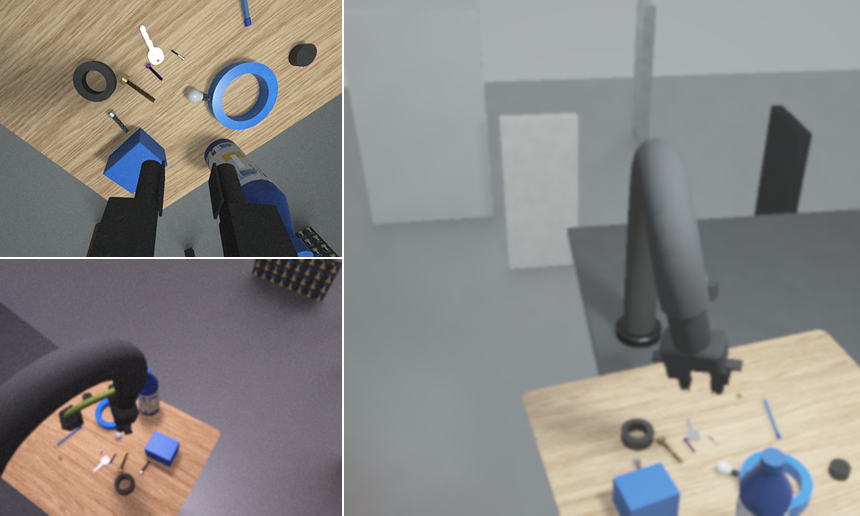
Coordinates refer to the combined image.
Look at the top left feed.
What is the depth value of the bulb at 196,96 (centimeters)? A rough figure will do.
26 cm
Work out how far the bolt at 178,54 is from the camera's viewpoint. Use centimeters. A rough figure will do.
25 cm
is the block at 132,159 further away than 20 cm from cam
yes
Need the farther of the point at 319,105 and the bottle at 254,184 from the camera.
the point at 319,105
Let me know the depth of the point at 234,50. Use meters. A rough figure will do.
0.26 m
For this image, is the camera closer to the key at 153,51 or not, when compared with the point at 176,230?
yes
